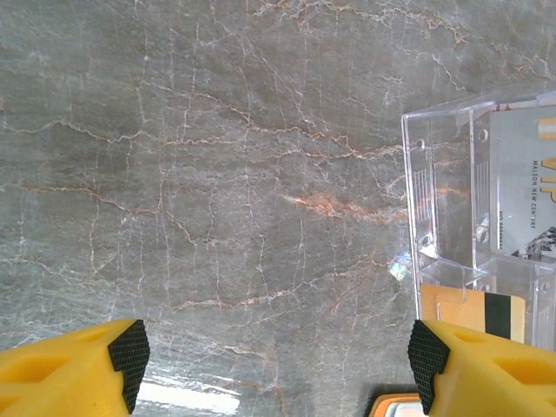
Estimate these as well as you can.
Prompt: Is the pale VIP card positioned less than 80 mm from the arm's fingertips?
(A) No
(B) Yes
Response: A

